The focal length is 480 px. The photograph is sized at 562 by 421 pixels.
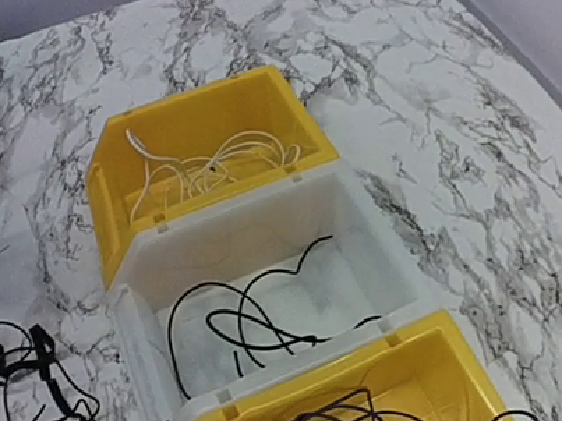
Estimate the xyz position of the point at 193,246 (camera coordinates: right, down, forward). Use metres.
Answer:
(-0.055, 0.022, 0.299)

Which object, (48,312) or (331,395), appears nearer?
(331,395)

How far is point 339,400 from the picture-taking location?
0.815 feet

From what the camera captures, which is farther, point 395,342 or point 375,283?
point 375,283

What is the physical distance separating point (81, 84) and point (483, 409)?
1.721 feet

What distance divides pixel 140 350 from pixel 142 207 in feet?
0.48

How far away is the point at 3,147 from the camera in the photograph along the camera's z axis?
47.3 cm

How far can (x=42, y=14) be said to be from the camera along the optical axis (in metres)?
0.68

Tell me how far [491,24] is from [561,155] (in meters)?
0.25

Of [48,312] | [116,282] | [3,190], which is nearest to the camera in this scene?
[116,282]

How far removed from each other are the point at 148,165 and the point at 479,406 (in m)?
0.31

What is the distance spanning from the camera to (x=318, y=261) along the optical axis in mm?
351

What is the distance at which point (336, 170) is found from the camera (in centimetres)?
30.5

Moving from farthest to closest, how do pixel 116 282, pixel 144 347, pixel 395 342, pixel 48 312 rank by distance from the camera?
1. pixel 48 312
2. pixel 116 282
3. pixel 144 347
4. pixel 395 342

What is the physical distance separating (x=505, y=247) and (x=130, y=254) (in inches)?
10.95

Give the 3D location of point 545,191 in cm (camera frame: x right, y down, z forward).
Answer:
(23.5, -2.1, 38.5)

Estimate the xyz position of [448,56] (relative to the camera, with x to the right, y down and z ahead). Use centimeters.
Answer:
(18.8, -18.1, 51.3)

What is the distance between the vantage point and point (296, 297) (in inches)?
13.21

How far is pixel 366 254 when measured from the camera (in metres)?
0.30

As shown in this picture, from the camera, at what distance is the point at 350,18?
572mm

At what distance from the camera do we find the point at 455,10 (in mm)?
582

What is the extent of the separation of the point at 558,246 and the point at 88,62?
1.827 ft

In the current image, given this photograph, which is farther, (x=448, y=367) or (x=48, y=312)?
(x=48, y=312)
